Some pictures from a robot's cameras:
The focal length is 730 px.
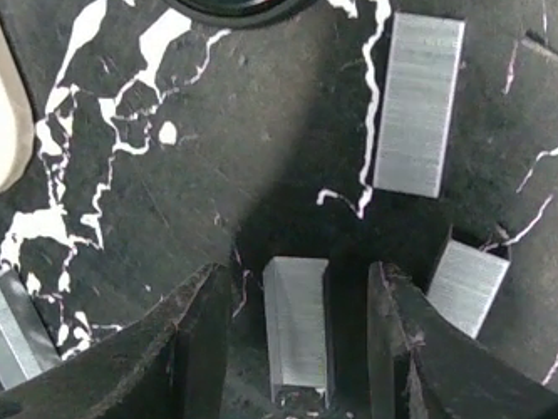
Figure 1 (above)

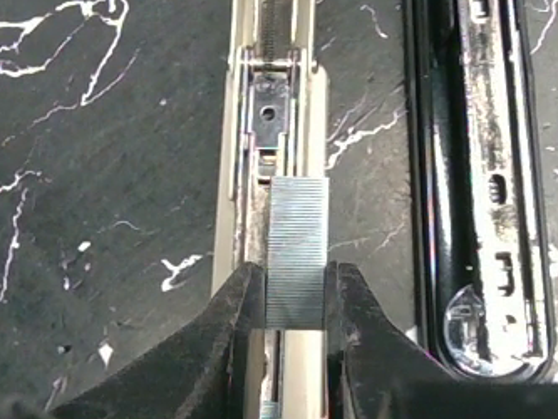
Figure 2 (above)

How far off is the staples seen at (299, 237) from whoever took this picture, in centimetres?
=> 15.4 cm
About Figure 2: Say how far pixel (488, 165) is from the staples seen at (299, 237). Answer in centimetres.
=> 7.3 cm
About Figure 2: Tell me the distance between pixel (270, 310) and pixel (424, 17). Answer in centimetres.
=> 11.8 cm
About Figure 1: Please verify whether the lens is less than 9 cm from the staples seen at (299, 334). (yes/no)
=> No
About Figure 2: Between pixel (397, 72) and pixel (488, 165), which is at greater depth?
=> Pixel (397, 72)
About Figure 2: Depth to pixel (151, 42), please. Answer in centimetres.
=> 24.1 cm
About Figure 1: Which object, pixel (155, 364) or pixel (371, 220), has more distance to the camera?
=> Pixel (371, 220)
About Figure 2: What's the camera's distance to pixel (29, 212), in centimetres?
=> 24.1 cm
